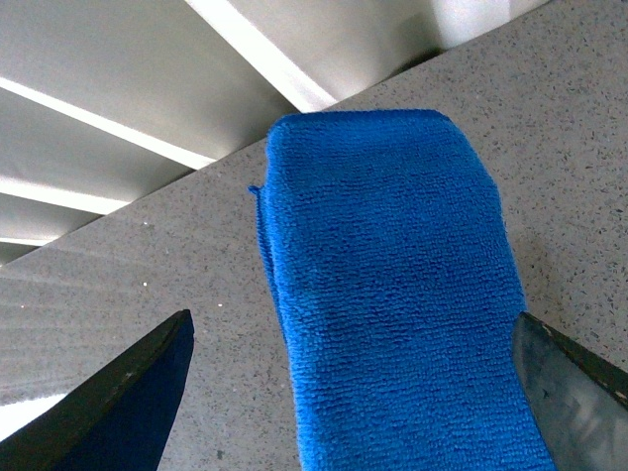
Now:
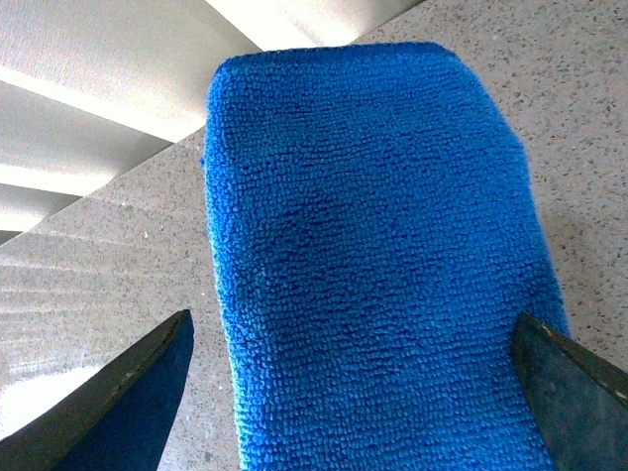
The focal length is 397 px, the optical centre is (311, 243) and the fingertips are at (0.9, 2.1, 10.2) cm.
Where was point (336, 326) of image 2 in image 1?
[367, 308]
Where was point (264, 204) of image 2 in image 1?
[315, 221]
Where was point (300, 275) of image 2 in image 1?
[341, 272]
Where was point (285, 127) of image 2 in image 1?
[328, 167]
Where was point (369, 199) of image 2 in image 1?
[389, 220]
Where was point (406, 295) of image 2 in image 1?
[416, 287]
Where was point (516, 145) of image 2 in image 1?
[491, 185]
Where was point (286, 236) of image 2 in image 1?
[331, 244]
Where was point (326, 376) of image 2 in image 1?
[361, 342]
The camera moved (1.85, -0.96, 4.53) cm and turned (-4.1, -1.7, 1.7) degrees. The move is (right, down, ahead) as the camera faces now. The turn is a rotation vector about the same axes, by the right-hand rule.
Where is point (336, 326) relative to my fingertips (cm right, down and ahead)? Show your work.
Match in image 1: (367, 308)
Lens distortion: small
With the camera's turn undone = (367, 308) rotated by (4.1, 1.7, -1.7) degrees = (380, 278)
Shift in y = 278 - 326 = -48 px
Pixels from centre = 278 - 243 = 35 px
Depth = (focal length × move down - pixels from centre × move ahead) / shift = (397 × (-0.96) - 35 × 4.53) / (-48) = (-381.12 - 158.55) / (-48) = -539.67 / (-48) = 11.2 cm
Right of the camera = (x - centre x) × depth / focal length = (336 - 311) × 11.2 / 397 = 0.7 cm
Down from the camera = (y - centre y) × depth / focal length = (326 - 243) × 11.2 / 397 = 2.3 cm
From the fingertips = (right, down, depth) - fingertips = (0.7, 2.3, 11.2) - (0.9, 2.1, 10.2) = (-0.2, 0.2, 1.0) cm
Between the fingers? maybe
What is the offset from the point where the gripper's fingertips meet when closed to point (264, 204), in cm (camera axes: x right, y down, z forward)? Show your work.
Match in image 1: (315, 221)
Lens distortion: small
With the camera's turn undone = (315, 221) rotated by (4.1, 1.7, -1.7) degrees = (326, 192)
Shift in x = 326 - 264 = 62 px
Pixels from centre = 326 - 311 = 15 px
Depth = (focal length × move right - pixels from centre × move ahead) / shift = (397 × 1.85 - 15 × 4.53) / 62 = (734.45 - 67.95) / 62 = 666.5 / 62 = 10.8 cm
Right of the camera = (x - centre x) × depth / focal length = (264 - 311) × 10.8 / 397 = -1.3 cm
Down from the camera = (y - centre y) × depth / focal length = (204 - 243) × 10.8 / 397 = -1.1 cm
From the fingertips = (right, down, depth) - fingertips = (-1.3, -1.1, 10.8) - (0.9, 2.1, 10.2) = (-2.2, -3.2, 0.6) cm
Between the fingers? no
